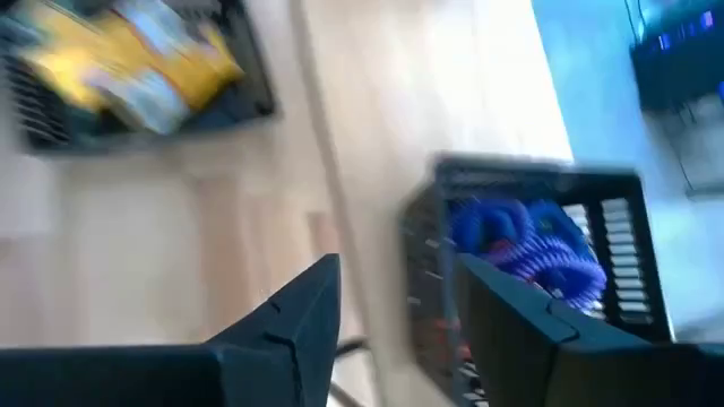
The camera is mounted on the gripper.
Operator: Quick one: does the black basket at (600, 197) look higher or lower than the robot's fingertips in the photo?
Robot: higher
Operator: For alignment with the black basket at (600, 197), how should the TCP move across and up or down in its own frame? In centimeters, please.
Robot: 13.1 centimeters right and 2.0 centimeters down
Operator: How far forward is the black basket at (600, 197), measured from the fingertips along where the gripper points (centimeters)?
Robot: ~11.6 centimeters
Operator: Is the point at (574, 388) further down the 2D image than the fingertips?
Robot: yes
